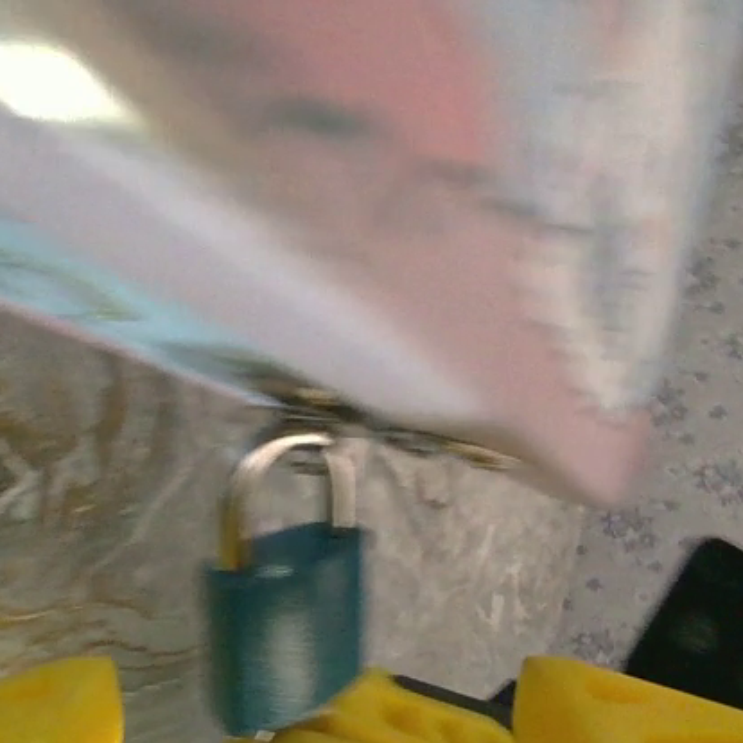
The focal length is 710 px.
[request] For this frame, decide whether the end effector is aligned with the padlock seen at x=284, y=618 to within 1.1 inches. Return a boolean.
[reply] true
